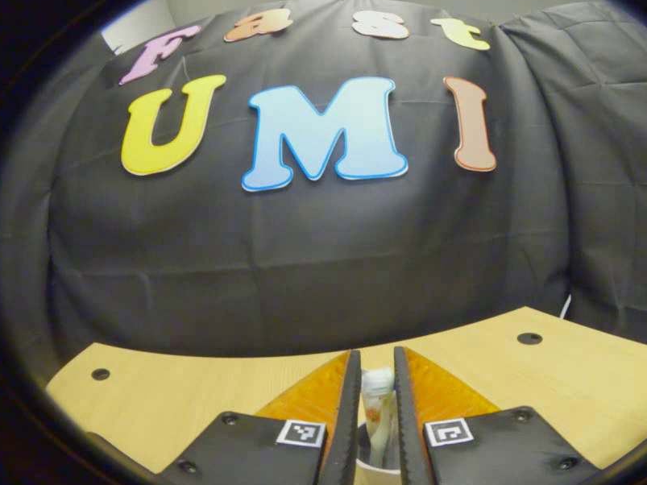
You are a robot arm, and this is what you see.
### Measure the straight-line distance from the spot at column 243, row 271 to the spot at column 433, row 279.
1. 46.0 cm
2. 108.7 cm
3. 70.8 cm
1.

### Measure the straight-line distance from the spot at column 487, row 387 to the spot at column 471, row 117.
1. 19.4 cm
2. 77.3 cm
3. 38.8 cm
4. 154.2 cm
2.

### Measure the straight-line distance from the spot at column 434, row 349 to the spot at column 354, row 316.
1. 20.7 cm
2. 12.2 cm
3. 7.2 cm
1.

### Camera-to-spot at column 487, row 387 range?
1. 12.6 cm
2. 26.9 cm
2.

